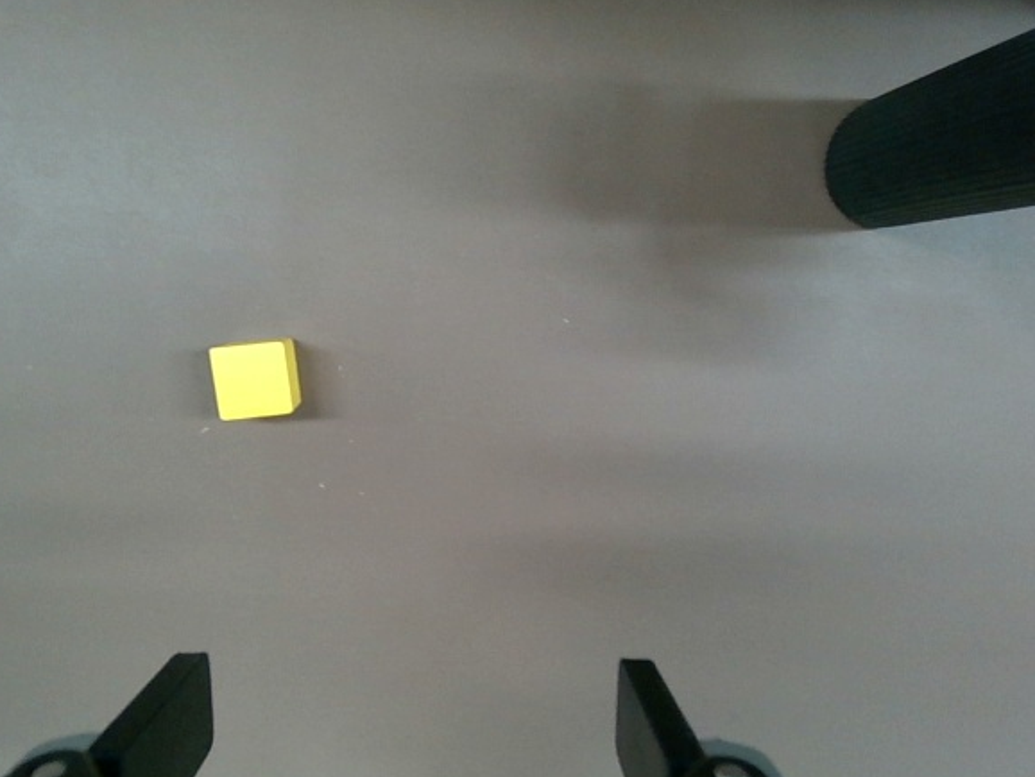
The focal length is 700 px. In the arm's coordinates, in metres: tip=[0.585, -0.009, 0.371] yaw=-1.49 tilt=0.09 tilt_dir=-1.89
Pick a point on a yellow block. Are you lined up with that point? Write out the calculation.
Yellow block: pixel (256, 375)
Where the gripper would land: (408, 429)
Error right in the image ≈ -0.100 m
Error up in the image ≈ 0.048 m
Image right, in the arm's axes = (cos(yaw), sin(yaw)) = (cos(-1.49), sin(-1.49)) = (0.081, -0.997)
Image up, in the arm's axes = (-sin(yaw), cos(yaw)) = (0.997, 0.081)
Move = error right × image right + error up × image up = -0.100 × (0.081, -0.997) + 0.048 × (0.997, 0.081) = (0.040, 0.104) m
Target = tip + move = (0.585, -0.009) + (0.040, 0.104) = (0.625, 0.095) m
Length of the move = √(0.040² + 0.104²) = 0.111 m
Lined up (within 0.02 m)? 0.111 ≥ 0.02, so no
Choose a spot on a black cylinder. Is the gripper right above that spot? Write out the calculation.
Black cylinder: pixel (940, 147)
Where the gripper would land: (408, 429)
Error right in the image ≈ 0.306 m
Error up in the image ≈ 0.177 m
Image right, in the arm's axes = (cos(yaw), sin(yaw)) = (cos(-1.49), sin(-1.49)) = (0.081, -0.997)
Image up, in the arm's axes = (-sin(yaw), cos(yaw)) = (0.997, 0.081)
Move = error right × image right + error up × image up = 0.306 × (0.081, -0.997) + 0.177 × (0.997, 0.081) = (0.201, -0.291) m
Target = tip + move = (0.585, -0.009) + (0.201, -0.291) = (0.786, -0.300) m
Length of the move = √(0.201² + (-0.291)²) = 0.354 m
Lined up (within 0.02 m)? 0.354 ≥ 0.02, so no
